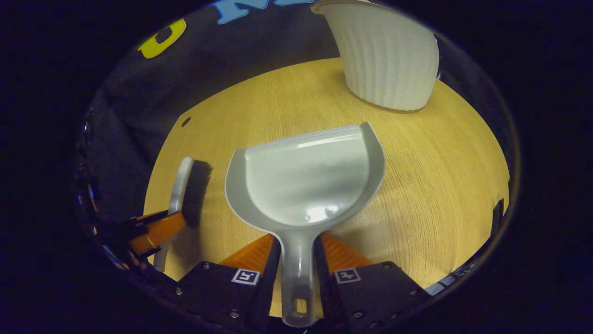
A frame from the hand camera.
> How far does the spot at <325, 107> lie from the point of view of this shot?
26.6 cm.
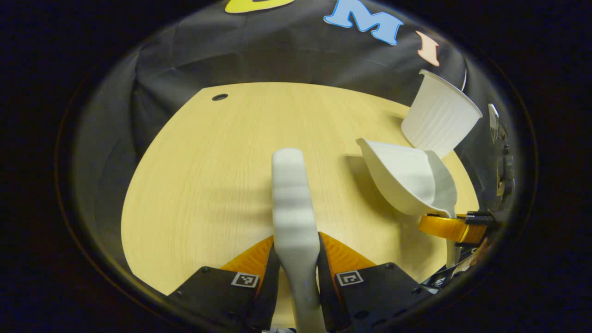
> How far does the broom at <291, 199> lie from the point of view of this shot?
12.4 cm.
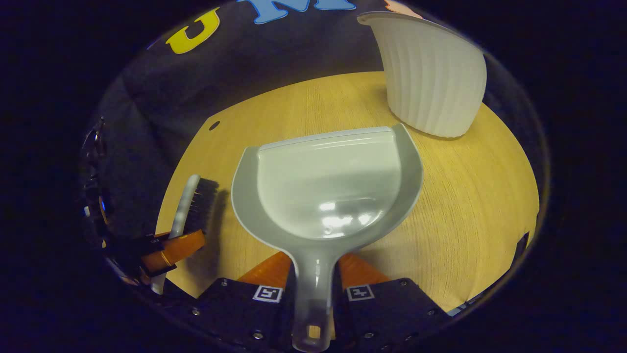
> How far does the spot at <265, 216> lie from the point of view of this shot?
16.0 cm.
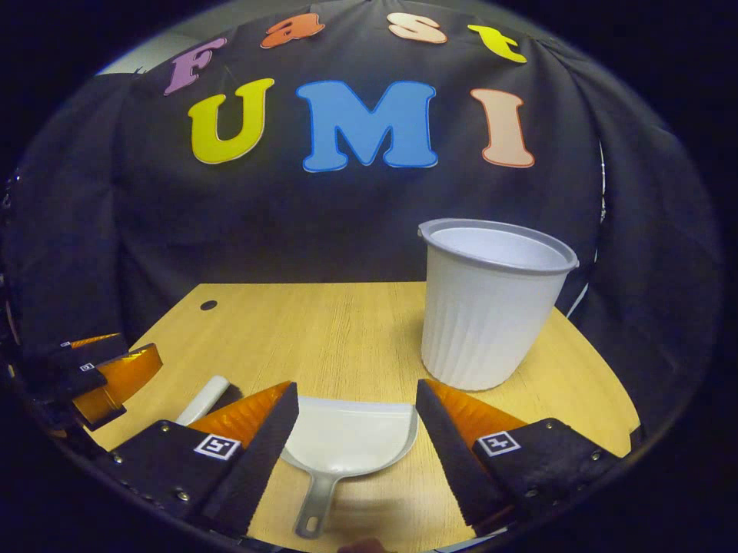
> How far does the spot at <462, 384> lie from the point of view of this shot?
34.5 cm.
